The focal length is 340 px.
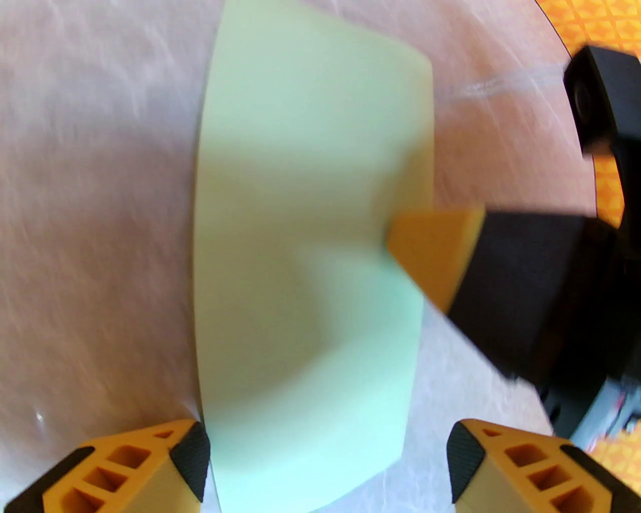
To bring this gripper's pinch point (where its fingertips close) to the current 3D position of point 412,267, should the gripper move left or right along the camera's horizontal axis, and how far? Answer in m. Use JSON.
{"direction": "right", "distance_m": 0.036}

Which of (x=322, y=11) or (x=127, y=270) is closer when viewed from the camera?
(x=127, y=270)

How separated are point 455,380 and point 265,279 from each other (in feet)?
0.42

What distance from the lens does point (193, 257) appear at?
8.7cm

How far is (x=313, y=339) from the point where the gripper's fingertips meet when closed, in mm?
30

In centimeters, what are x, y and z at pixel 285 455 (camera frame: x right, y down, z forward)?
(-1.2, 6.9, 11.0)

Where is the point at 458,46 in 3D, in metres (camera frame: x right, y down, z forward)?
(0.082, -0.130, 0.149)

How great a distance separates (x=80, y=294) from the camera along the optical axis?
6.9cm

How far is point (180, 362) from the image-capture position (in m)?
0.09

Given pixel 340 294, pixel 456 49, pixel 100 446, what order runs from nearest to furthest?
pixel 100 446 < pixel 340 294 < pixel 456 49

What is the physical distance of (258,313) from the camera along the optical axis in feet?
0.33

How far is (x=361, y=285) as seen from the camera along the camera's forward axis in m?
0.12

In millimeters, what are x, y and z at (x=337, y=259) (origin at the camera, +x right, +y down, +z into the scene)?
(7, -3, 114)

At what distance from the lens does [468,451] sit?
75 mm

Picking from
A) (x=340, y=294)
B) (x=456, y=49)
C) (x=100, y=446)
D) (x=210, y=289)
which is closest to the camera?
(x=100, y=446)

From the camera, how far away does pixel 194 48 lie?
7.7 centimetres

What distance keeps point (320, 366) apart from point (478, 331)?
0.06 meters

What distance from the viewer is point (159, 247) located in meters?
0.08

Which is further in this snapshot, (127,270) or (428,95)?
(428,95)

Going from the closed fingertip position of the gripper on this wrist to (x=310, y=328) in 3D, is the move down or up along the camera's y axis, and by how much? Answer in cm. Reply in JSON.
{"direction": "up", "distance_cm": 2.6}

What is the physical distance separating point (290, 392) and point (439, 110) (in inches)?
5.45

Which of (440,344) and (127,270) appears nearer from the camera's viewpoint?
(127,270)

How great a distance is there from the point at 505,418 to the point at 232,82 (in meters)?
0.30

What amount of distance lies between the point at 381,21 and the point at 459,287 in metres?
0.12

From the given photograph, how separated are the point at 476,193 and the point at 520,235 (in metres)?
0.09

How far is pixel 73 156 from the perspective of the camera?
64mm

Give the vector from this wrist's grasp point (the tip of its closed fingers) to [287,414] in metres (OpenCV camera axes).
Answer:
(-0.006, 0.005, 0.017)
